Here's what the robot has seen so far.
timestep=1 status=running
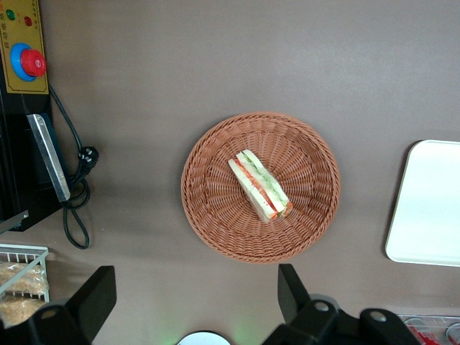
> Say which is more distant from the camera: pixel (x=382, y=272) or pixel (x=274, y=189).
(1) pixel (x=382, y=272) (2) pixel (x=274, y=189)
(1) pixel (x=382, y=272)
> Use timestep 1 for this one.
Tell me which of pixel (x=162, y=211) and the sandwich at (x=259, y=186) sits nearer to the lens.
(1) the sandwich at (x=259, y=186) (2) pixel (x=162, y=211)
(1) the sandwich at (x=259, y=186)
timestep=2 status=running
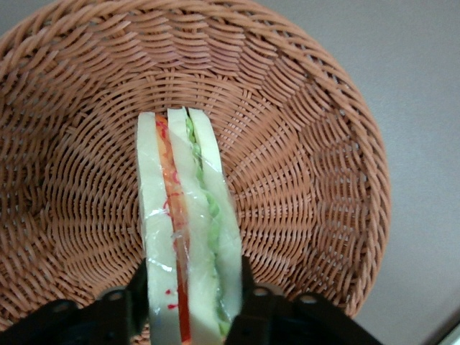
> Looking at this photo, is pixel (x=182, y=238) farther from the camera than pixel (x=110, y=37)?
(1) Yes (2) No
(2) No
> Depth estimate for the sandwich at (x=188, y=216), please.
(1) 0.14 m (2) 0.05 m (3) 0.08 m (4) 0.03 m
(1) 0.14 m
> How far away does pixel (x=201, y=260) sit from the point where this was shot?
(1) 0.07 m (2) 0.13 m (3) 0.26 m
(2) 0.13 m
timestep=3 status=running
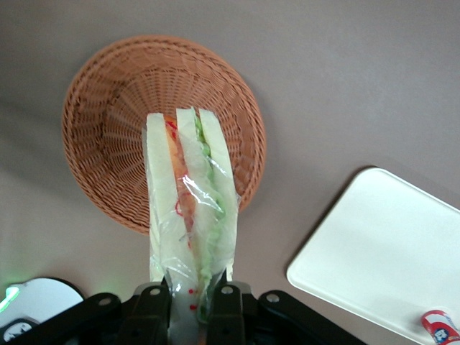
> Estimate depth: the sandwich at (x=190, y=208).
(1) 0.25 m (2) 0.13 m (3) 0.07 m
(2) 0.13 m
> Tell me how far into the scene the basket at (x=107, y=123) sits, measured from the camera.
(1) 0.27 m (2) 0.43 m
(2) 0.43 m
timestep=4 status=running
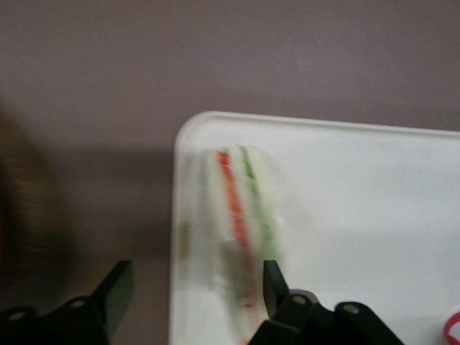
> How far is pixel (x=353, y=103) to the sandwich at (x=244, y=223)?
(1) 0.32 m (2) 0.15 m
(2) 0.15 m
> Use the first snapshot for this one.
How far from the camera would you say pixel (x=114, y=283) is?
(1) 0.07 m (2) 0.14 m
(2) 0.14 m
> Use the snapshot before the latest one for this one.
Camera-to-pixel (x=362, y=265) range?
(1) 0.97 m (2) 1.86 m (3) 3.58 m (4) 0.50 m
(4) 0.50 m
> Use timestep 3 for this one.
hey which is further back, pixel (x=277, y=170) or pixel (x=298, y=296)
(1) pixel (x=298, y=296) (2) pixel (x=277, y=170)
(1) pixel (x=298, y=296)
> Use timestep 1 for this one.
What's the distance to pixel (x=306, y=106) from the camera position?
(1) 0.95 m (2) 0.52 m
(2) 0.52 m
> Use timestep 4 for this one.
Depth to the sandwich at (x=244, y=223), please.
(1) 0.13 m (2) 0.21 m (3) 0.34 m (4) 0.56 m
(2) 0.21 m
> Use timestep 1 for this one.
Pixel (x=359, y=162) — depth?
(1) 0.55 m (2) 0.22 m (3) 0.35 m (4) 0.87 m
(1) 0.55 m
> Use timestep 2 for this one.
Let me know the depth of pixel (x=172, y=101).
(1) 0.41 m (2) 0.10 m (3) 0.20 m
(3) 0.20 m
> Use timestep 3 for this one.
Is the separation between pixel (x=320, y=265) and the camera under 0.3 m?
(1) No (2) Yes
(1) No
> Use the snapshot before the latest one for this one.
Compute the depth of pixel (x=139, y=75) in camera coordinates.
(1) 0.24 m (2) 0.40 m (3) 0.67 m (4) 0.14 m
(2) 0.40 m
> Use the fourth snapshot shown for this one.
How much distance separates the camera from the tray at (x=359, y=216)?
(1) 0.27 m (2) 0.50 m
(1) 0.27 m
